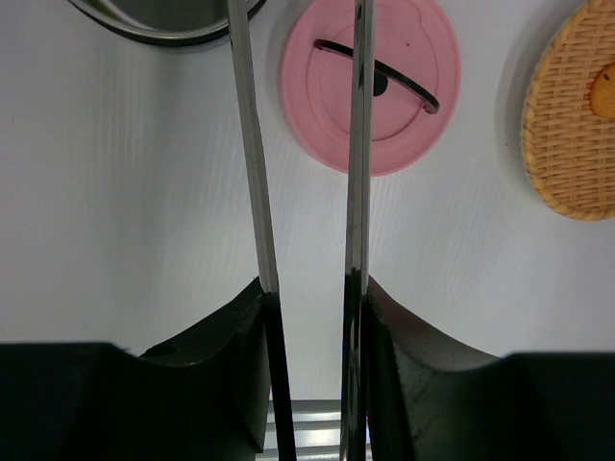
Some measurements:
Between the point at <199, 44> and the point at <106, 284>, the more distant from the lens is the point at <106, 284>.
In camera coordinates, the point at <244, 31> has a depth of 22.5 cm.
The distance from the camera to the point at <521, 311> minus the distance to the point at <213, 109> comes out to 11.6 cm.
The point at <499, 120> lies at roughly 28.5 cm from the camera.
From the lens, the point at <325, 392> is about 33.0 cm away.
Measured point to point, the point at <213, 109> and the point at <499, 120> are 21.1 cm apart.
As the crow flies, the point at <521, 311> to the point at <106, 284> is 35.6 cm.
